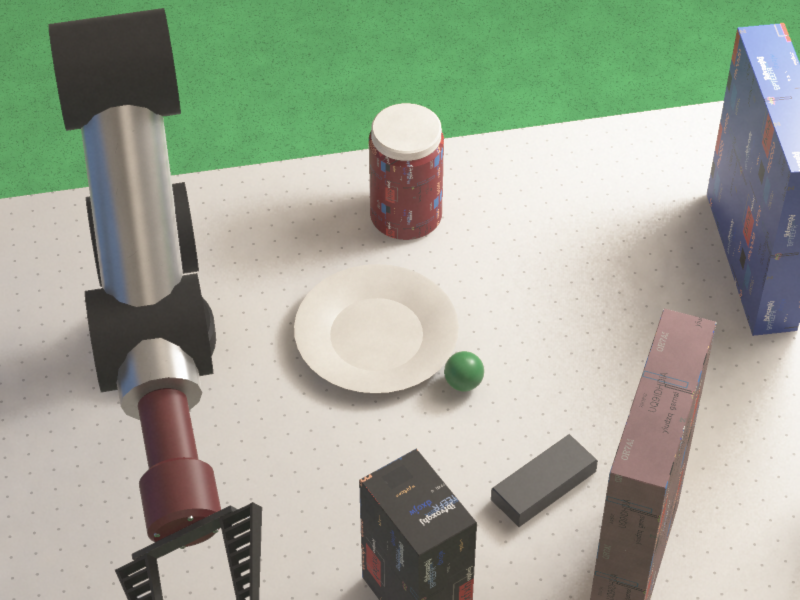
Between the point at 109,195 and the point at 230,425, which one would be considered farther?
the point at 230,425

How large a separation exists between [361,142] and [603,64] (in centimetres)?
51.2

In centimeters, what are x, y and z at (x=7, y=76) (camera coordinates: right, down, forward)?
(-75.8, -43.2, 358.1)

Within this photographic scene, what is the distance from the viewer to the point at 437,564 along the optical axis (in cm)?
167.6

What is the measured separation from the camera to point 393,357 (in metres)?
1.998

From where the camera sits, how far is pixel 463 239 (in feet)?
6.922

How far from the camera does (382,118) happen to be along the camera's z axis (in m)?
2.028

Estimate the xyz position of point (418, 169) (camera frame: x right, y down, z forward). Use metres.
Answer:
(0.020, -0.142, 2.015)

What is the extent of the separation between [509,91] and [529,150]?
4.506 feet

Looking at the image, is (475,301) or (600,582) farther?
(475,301)

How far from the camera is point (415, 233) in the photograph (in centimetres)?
209.5

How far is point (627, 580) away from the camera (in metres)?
1.664

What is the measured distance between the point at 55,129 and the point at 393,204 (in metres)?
1.583

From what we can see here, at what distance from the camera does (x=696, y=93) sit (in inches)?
139.71

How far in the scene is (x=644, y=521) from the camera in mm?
1585

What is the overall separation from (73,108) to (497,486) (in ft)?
1.943

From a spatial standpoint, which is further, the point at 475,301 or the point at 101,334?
the point at 475,301
